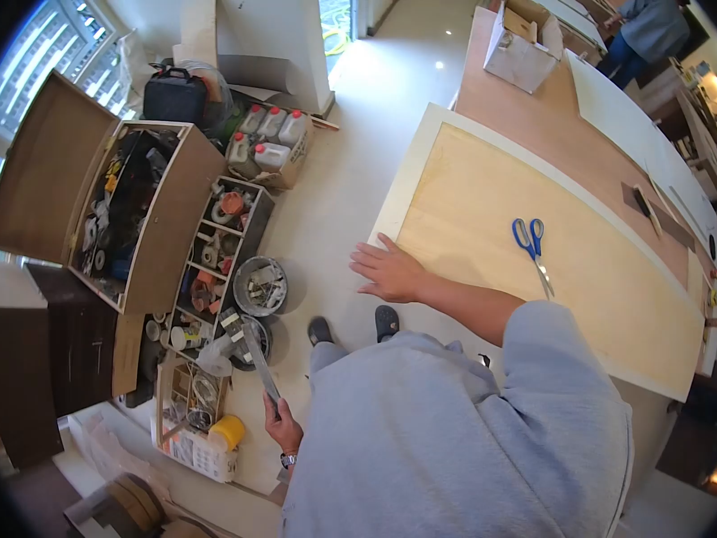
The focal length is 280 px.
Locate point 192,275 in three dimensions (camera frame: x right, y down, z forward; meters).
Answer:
(-0.812, 0.031, 1.170)

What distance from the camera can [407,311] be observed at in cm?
127.9

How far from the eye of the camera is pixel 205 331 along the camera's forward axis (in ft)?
3.814

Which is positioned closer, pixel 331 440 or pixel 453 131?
pixel 331 440

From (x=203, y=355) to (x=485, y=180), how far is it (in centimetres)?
116.9

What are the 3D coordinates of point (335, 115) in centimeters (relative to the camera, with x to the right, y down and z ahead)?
(-14.4, -91.0, 145.2)

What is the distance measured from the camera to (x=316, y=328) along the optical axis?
1.279 m

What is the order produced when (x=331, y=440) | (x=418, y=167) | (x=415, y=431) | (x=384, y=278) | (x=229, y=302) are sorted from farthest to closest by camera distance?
(x=229, y=302), (x=418, y=167), (x=384, y=278), (x=331, y=440), (x=415, y=431)

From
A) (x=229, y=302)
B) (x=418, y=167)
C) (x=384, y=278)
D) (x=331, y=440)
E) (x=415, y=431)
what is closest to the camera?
(x=415, y=431)

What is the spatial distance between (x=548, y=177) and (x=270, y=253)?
4.196 ft

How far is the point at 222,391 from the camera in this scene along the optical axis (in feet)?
4.083

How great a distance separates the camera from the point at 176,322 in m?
1.140

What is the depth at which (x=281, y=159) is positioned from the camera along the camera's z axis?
118.5cm

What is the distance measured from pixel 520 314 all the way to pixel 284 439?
48.5 centimetres

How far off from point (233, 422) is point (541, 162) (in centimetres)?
173.5

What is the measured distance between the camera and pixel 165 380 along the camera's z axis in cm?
128.6

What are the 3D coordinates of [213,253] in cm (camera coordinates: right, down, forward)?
(-71.6, -7.9, 122.7)

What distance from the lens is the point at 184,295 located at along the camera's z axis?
116.5cm

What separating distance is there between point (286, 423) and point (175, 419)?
1.249m

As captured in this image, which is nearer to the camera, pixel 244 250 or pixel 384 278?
pixel 384 278

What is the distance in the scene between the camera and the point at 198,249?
1187mm

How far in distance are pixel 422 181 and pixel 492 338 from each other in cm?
35.6
